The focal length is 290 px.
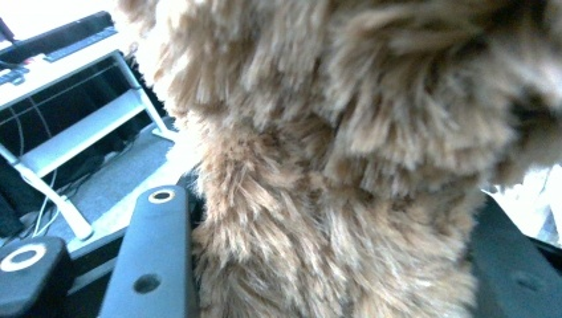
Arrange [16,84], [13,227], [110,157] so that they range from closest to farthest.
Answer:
[16,84]
[13,227]
[110,157]

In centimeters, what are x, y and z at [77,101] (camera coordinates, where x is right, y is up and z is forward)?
(-125.8, 35.8, 176.2)

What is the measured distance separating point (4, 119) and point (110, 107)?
1.689 feet

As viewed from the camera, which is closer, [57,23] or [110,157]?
[57,23]

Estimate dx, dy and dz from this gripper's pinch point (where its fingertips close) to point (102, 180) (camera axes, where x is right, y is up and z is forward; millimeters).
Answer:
(-1166, -145, 1752)

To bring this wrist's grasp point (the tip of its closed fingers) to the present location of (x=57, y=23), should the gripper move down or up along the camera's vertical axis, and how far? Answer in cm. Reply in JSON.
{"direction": "up", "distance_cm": 73.0}

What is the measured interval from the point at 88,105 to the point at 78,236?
0.834 meters

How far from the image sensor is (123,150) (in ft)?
6.843

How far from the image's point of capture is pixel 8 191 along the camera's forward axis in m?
1.593

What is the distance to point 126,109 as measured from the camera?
191.6 centimetres

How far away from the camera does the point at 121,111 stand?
74.63 inches

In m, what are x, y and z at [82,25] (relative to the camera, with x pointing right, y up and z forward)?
(-1.107, 0.745, 1.590)

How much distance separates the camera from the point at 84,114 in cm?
180.3

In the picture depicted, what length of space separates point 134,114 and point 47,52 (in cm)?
58.0

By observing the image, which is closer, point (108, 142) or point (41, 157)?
point (41, 157)

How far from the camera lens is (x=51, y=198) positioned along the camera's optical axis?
5.244 feet

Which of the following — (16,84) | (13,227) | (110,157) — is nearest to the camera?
(16,84)

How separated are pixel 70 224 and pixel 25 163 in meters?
0.398

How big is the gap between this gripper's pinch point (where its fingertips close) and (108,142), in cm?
231.4

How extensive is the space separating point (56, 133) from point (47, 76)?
0.499 m

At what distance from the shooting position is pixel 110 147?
2.069 m

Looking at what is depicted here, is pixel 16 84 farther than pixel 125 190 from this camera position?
No

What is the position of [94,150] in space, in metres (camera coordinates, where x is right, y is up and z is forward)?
(-1.294, 0.062, 1.982)

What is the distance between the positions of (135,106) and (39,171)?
0.675 m

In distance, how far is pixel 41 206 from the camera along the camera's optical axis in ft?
5.634

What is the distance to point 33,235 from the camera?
5.180 ft
